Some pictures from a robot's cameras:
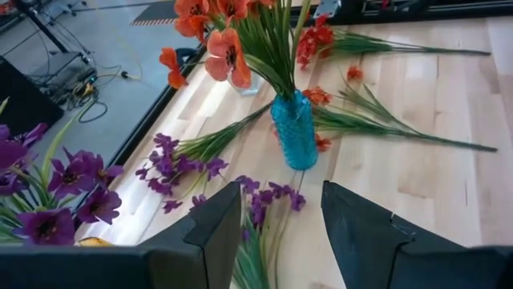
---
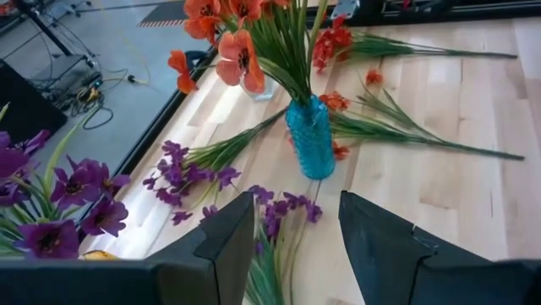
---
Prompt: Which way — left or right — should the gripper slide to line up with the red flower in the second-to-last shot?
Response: Left.

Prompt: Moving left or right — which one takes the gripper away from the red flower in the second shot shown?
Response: Right.

